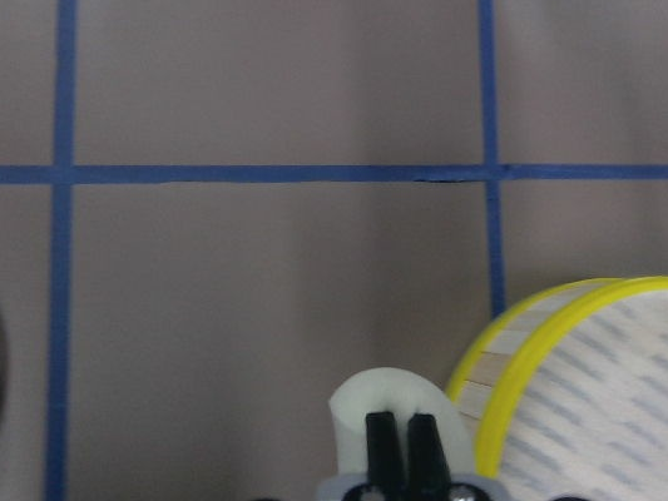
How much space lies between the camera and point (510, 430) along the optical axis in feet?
1.029

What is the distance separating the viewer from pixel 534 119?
1.200ft

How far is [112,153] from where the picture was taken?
0.311 metres

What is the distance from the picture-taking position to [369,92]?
345 mm

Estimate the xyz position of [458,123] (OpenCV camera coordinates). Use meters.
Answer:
(0.076, -0.078, 0.354)

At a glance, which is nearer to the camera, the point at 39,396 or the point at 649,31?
the point at 39,396

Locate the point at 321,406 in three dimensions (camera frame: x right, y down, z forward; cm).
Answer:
(-0.7, 8.5, 31.9)

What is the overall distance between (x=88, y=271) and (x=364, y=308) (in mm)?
147

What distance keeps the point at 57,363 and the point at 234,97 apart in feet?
0.551

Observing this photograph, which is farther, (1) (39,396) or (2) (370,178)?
(2) (370,178)

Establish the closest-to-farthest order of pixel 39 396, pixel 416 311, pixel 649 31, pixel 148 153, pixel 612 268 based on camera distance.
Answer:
pixel 39 396, pixel 148 153, pixel 416 311, pixel 612 268, pixel 649 31

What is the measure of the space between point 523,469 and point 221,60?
280 millimetres

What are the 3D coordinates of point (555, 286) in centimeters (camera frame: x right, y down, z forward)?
(13.8, 2.2, 35.7)

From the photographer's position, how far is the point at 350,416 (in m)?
0.165

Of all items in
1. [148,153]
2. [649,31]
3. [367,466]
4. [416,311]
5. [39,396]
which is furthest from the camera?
[649,31]

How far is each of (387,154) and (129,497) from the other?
0.753 feet

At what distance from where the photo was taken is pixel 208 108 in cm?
32.4

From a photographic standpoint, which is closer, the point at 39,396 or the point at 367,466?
the point at 367,466

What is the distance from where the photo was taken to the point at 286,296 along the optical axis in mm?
322

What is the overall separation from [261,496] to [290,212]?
152mm

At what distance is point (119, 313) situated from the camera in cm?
30.3

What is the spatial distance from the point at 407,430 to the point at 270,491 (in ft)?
0.612

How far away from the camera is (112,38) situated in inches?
12.51
